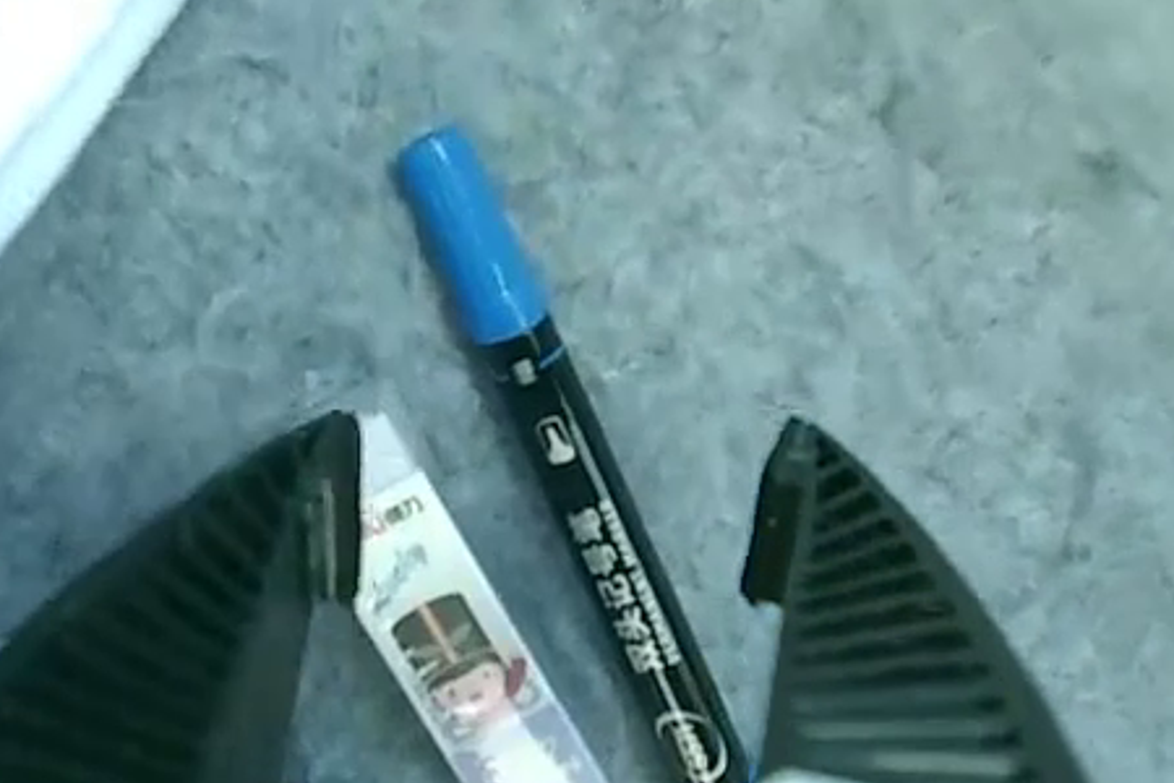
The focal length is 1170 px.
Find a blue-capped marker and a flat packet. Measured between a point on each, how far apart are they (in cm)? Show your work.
Blue-capped marker: at (596, 510), depth ≈ 14.6 cm
Flat packet: at (465, 653), depth ≈ 14.3 cm
Difference in the image plane ≈ 2.3 cm
Depth difference = 14.6 - 14.3 = 0.3 cm
Distance = sqrt(difference in the image plane^2 + depth difference^2) = sqrt(2.3^2 + 0.3^2) = 2.3 cm
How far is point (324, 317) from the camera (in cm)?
15.0
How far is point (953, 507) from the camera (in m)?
0.159
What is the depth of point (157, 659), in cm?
9.1
